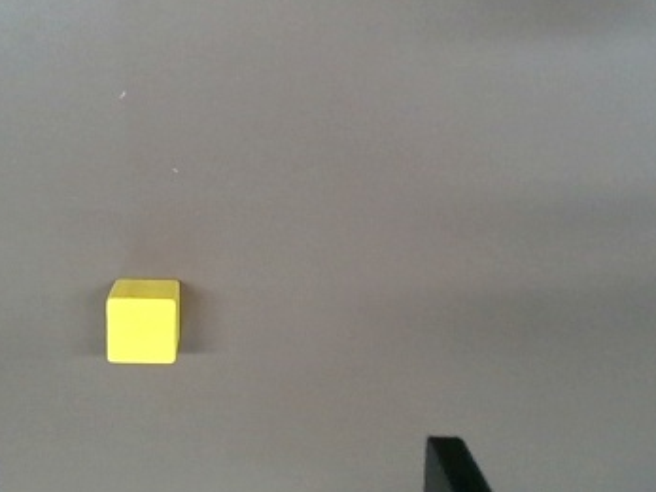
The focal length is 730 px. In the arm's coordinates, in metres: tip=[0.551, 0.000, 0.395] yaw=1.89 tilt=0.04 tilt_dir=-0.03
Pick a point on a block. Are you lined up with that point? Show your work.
Block: pixel (144, 322)
Spot straight below the gripper: (253, 186)
Offset right in the image ≈ -0.079 m
Offset up in the image ≈ -0.091 m
Image right, in the arm's axes = (cos(yaw), sin(yaw)) = (cos(1.89), sin(1.89)) = (-0.314, 0.949)
Image up, in the arm's axes = (-sin(yaw), cos(yaw)) = (-0.949, -0.314)
Move = offset right · image right + offset up · image up = -0.079 · (-0.314, 0.949) + (-0.091) · (-0.949, -0.314) = (0.111, -0.046) m
New position = tip + move = (0.551, 0.000) + (0.111, -0.046) = (0.662, -0.046) m
Length of the move = √(0.111² + (-0.046)²) = 0.120 m
Lined up (within 0.02 m)? 0.120 ≥ 0.02, so no
